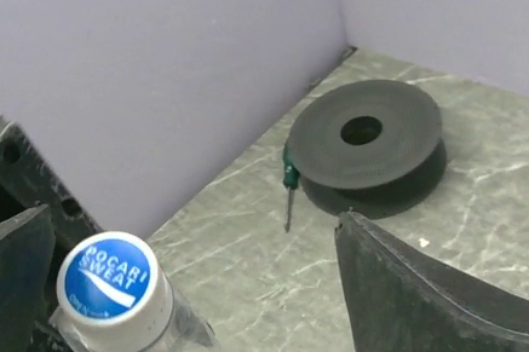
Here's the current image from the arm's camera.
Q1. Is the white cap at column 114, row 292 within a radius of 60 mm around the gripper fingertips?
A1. yes

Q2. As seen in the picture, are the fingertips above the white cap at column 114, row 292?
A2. yes

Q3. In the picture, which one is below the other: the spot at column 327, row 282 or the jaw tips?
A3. the spot at column 327, row 282

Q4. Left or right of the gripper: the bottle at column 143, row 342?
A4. left

